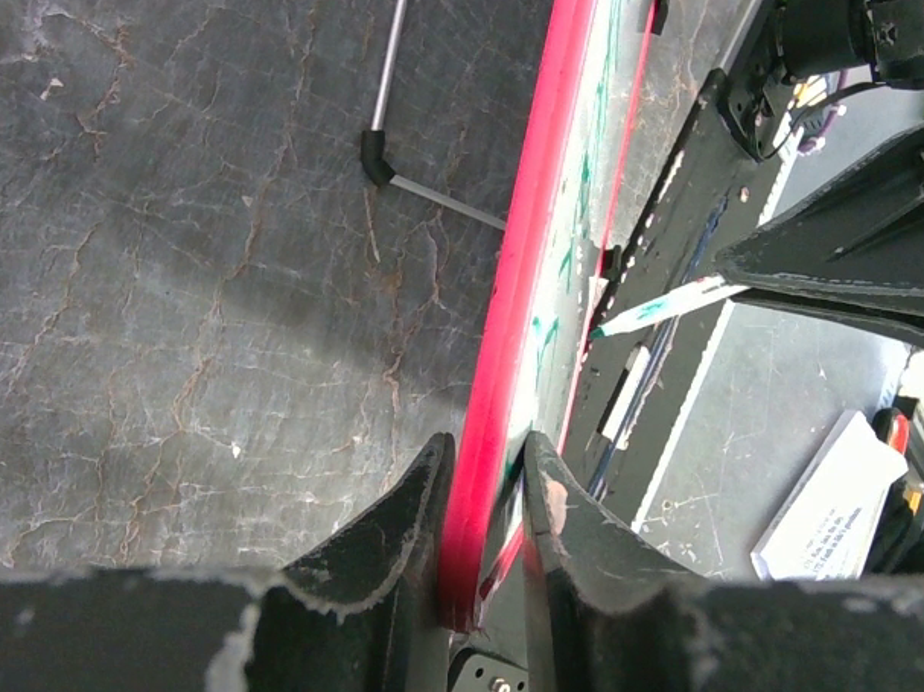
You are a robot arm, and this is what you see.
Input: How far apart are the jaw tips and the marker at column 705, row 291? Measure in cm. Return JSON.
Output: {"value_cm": 13.5}
